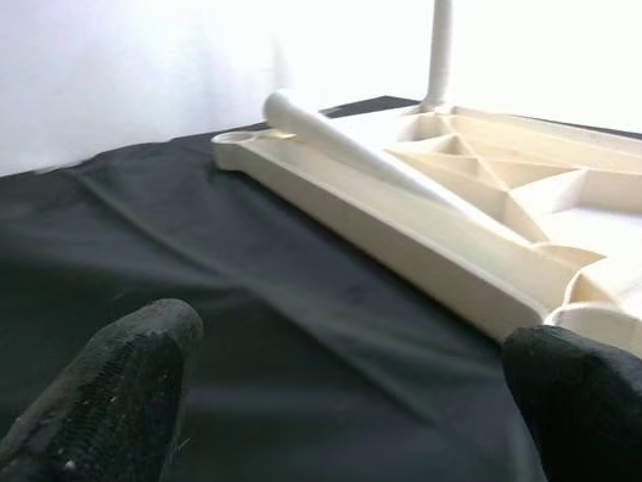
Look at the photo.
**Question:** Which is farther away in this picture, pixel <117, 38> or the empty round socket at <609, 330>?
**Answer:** pixel <117, 38>

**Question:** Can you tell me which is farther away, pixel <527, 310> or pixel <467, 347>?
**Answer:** pixel <467, 347>

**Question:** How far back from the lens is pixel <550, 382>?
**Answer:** 8.3 cm

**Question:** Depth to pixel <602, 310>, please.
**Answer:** 20.4 cm

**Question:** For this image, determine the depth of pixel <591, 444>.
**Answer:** 7.1 cm

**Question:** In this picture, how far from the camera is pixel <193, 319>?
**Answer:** 9.7 cm

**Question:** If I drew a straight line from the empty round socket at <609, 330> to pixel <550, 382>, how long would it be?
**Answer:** 14.4 cm

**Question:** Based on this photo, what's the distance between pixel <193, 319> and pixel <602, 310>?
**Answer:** 17.9 cm

